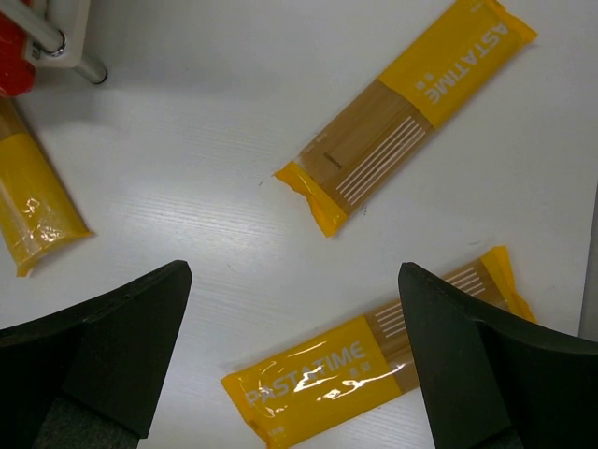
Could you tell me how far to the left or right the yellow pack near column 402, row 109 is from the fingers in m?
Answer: Right 0.103 meters
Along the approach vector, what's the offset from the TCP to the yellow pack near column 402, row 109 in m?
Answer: 0.255 meters
